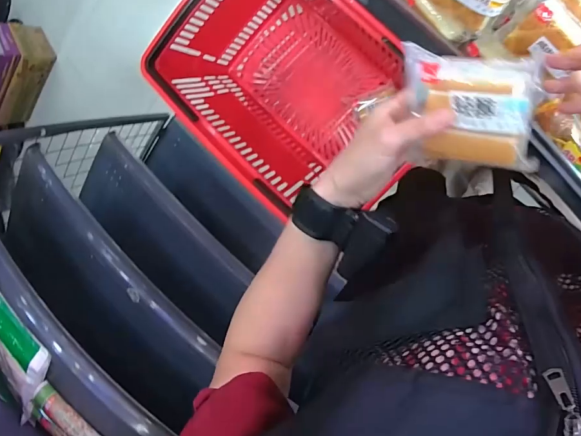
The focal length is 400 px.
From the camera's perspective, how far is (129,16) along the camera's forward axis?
2025 millimetres

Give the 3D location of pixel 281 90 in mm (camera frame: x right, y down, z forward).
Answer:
(-30, -285, 867)

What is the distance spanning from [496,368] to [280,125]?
0.77 metres

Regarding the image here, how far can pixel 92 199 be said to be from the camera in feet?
3.70

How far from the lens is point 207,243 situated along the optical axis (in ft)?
3.27

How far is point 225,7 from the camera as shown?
67.7cm

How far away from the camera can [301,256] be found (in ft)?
1.17

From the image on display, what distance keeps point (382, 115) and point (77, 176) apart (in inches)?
42.69

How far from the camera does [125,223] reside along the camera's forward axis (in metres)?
1.12

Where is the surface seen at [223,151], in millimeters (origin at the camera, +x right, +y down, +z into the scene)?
(-115, -108, 656)

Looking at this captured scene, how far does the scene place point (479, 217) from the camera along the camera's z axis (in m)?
0.33

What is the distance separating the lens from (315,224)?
34.2 cm

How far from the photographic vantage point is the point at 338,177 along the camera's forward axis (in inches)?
12.61

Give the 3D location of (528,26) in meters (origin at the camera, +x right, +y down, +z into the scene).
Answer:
(0.227, -0.194, 0.308)
